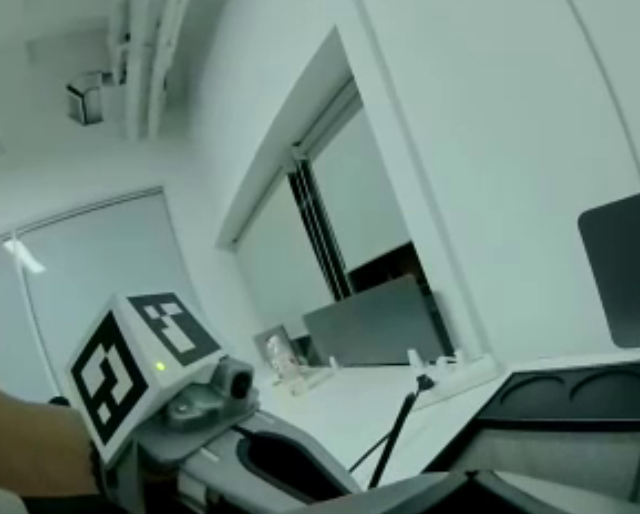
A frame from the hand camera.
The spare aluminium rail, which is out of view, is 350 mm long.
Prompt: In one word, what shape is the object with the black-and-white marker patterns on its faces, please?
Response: Cube

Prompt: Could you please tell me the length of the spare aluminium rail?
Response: The spare aluminium rail is 350 mm long.

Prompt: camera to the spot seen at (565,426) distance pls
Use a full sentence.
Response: Looking through the camera, the spot seen at (565,426) is about 22 cm away.

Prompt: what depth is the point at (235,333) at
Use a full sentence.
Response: From the lens, the point at (235,333) is about 269 cm away.

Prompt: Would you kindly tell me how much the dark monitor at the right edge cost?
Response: The photo can't show its price.

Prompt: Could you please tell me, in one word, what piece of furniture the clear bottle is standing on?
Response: Table

